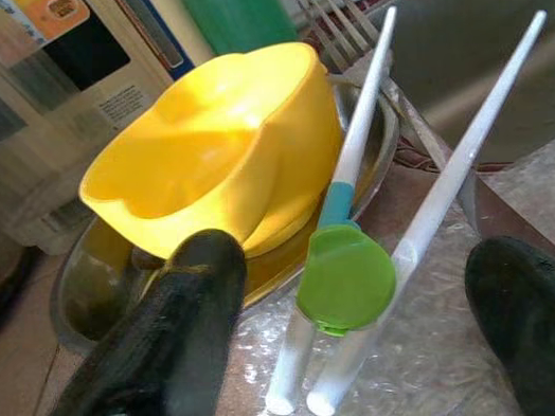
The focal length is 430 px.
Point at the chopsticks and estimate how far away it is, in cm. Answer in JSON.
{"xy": [355, 240], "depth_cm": 10.5}
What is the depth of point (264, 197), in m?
0.130
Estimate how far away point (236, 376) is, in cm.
12.7
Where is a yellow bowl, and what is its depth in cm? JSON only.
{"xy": [218, 151], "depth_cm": 22.1}
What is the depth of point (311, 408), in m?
0.101
